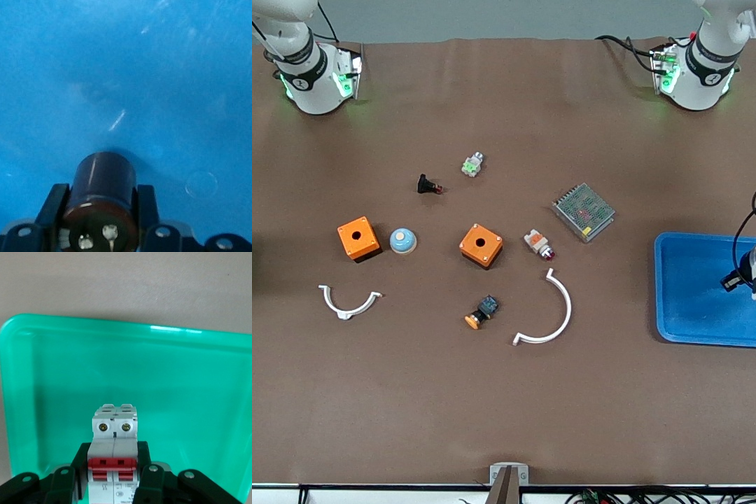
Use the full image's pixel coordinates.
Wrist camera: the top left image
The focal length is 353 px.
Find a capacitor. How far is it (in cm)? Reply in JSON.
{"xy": [101, 207], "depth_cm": 12.7}
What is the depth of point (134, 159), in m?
0.185
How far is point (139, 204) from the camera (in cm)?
14.1
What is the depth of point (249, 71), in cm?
16.9
